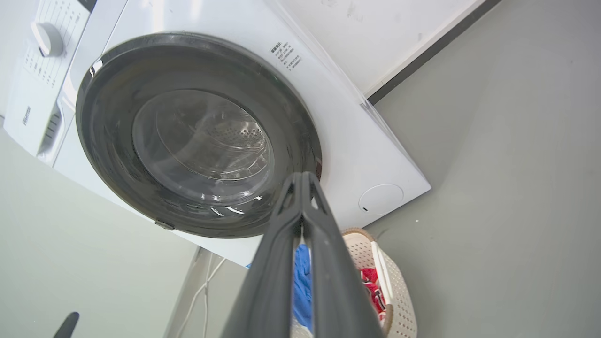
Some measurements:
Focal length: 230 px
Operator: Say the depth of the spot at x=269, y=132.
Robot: About 453 mm from the camera.
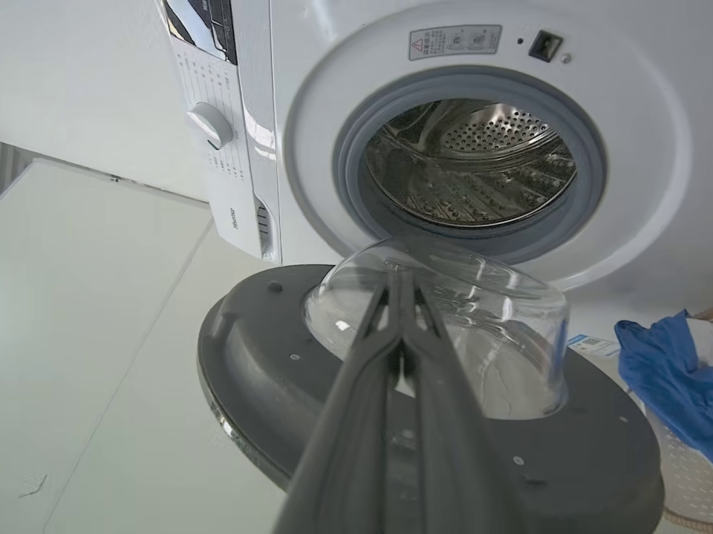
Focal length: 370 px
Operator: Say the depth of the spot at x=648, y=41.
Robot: About 255 mm from the camera.
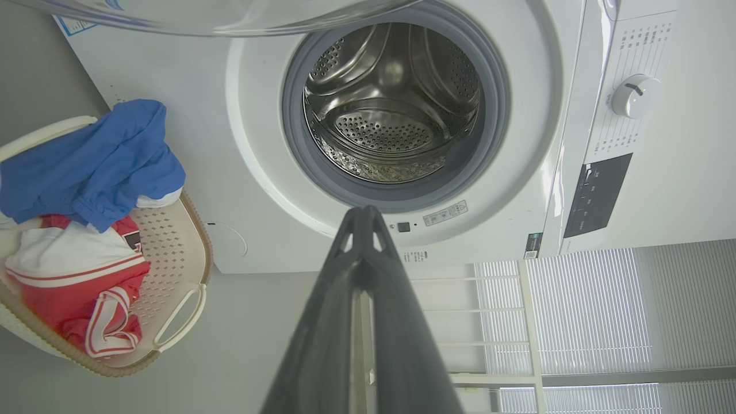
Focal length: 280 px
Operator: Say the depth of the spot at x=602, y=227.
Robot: About 520 mm from the camera.
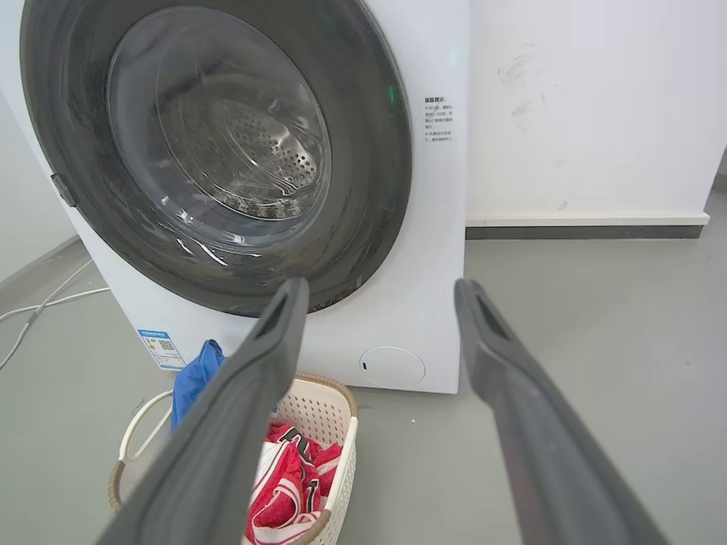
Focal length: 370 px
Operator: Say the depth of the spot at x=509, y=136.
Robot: About 948 mm from the camera.
